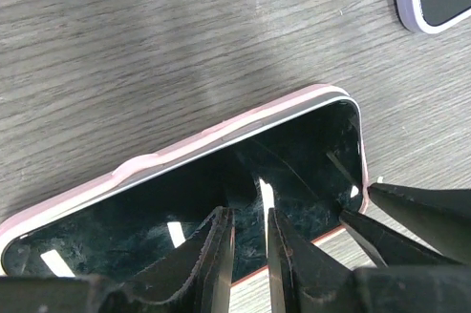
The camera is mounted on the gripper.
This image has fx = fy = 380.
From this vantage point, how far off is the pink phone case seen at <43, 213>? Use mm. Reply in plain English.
In this image, the depth of the pink phone case seen at <43, 213> is roughly 130 mm.

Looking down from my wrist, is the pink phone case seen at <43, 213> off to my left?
Yes.

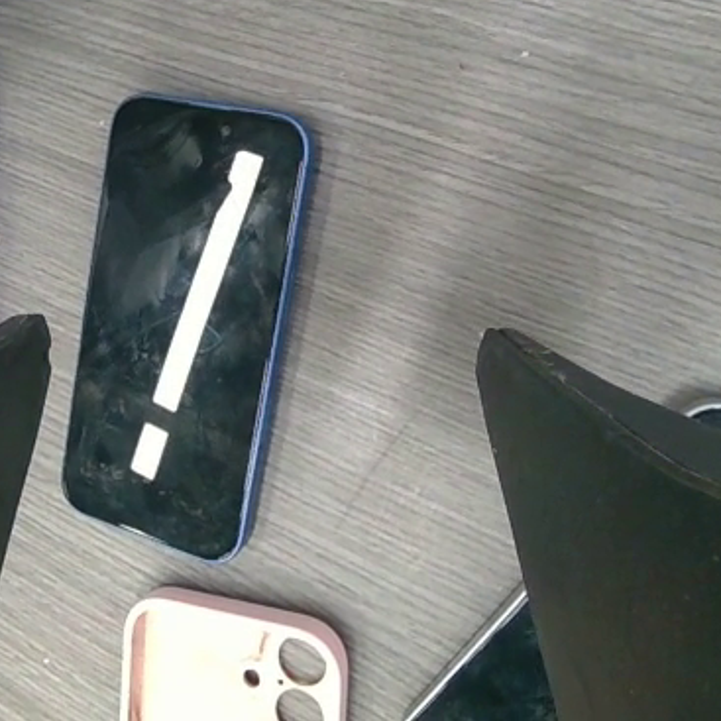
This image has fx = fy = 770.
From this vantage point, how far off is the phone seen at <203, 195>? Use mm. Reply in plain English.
In this image, the depth of the phone seen at <203, 195> is roughly 247 mm.

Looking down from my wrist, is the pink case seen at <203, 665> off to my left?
Yes.

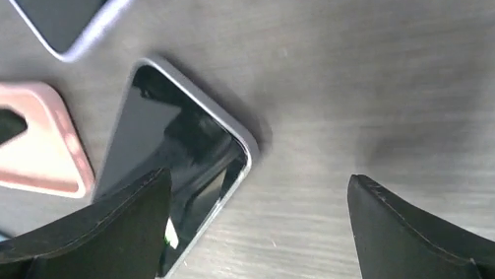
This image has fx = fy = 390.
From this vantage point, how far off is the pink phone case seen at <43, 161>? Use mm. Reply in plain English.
In this image, the depth of the pink phone case seen at <43, 161> is roughly 264 mm.

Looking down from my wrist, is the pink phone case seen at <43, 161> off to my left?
Yes.

